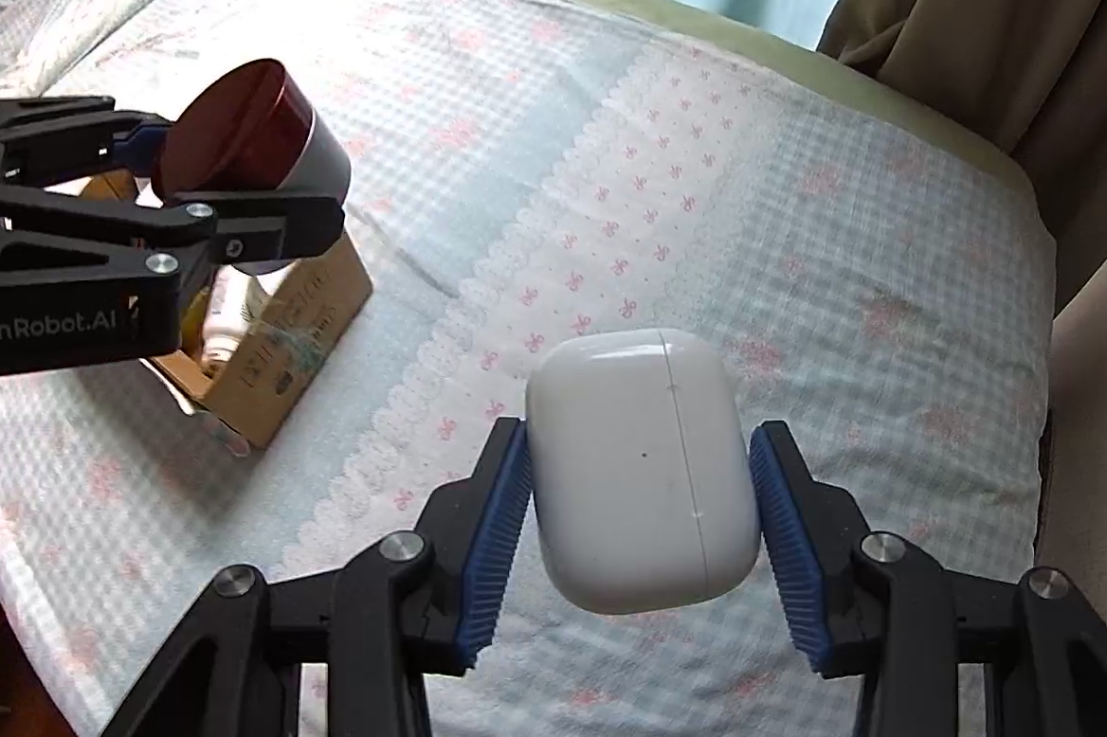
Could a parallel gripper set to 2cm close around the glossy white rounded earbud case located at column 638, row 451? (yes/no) No
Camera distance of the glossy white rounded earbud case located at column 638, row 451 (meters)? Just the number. 0.106
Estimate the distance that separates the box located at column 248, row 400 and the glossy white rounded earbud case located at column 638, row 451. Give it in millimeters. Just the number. 353
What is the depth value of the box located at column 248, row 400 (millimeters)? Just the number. 331
